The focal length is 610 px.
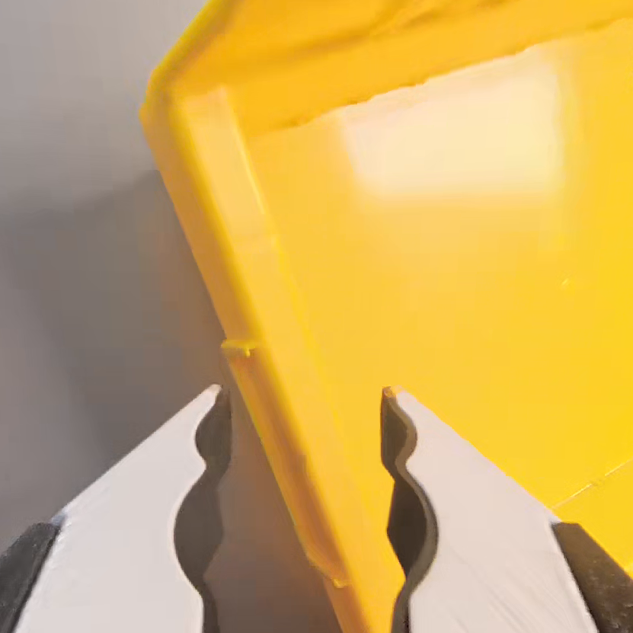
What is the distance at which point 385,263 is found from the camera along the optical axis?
22.8 centimetres

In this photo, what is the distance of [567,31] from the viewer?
0.257 m

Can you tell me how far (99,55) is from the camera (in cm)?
19.6

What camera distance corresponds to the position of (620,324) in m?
0.279

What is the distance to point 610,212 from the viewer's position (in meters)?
0.275

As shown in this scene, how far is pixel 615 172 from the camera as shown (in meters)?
0.275

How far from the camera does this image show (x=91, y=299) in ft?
0.630

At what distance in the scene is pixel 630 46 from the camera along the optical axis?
0.277m
